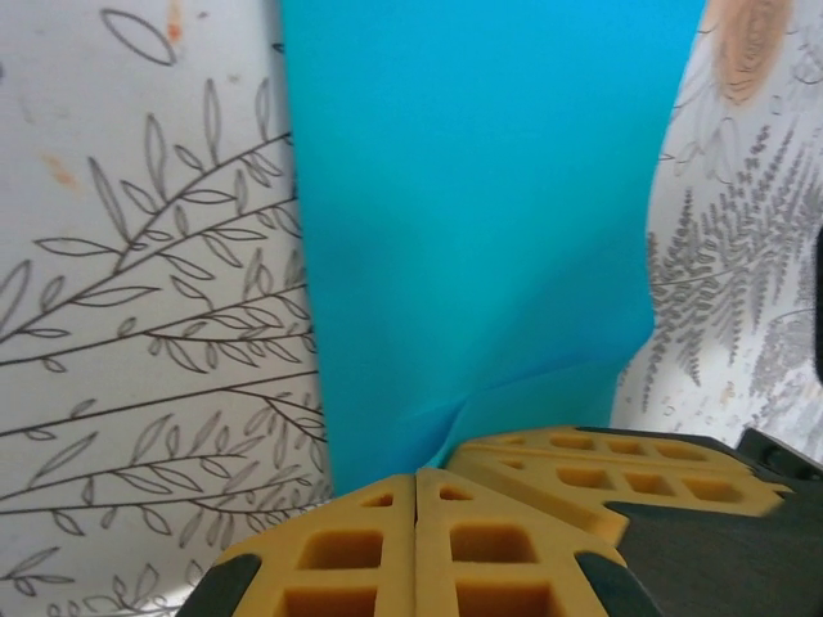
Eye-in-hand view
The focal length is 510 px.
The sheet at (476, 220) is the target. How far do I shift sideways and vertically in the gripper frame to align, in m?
right: 0.011m and up: 0.046m
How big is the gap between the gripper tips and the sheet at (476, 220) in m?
0.052m
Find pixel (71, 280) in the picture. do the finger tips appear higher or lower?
lower
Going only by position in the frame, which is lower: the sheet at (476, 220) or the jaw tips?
the jaw tips
